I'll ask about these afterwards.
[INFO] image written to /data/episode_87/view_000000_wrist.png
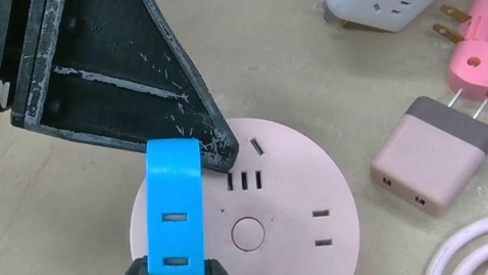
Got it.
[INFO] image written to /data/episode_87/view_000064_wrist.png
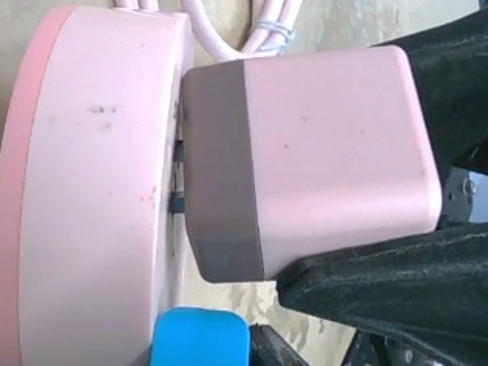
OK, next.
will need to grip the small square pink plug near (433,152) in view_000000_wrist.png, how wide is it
0.039 m
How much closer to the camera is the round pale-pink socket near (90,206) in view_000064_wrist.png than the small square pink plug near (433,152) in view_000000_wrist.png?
0.100 m
